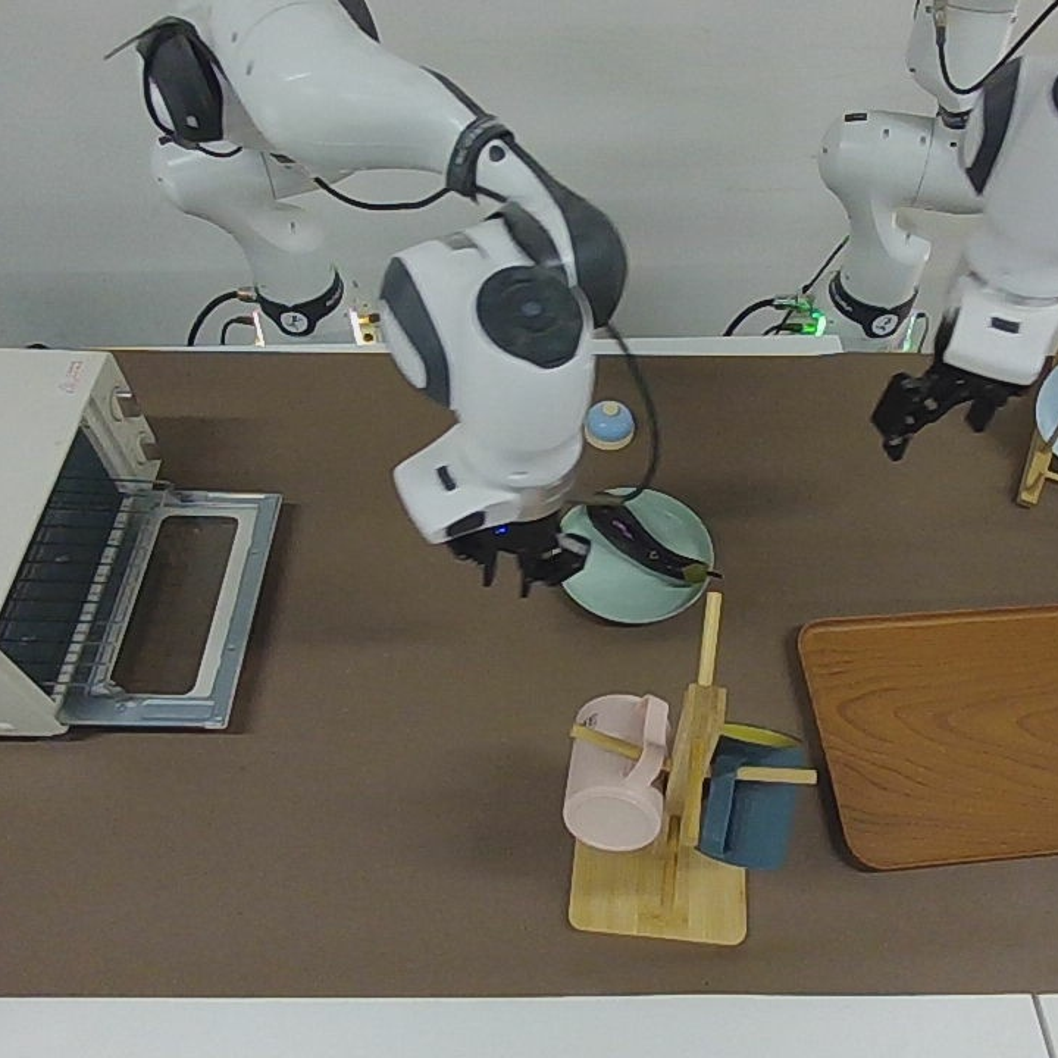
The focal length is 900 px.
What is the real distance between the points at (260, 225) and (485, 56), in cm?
60.9
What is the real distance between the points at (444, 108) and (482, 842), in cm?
64.1
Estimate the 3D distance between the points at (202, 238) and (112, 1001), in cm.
145.2
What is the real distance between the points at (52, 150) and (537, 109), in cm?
87.5
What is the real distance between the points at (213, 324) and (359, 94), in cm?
90.3
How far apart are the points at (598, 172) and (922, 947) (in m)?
1.410
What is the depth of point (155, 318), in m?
1.946
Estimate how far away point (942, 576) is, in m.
1.040
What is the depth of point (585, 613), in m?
1.010
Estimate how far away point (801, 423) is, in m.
1.177
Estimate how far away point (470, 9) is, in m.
1.466
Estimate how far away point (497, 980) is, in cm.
78.8
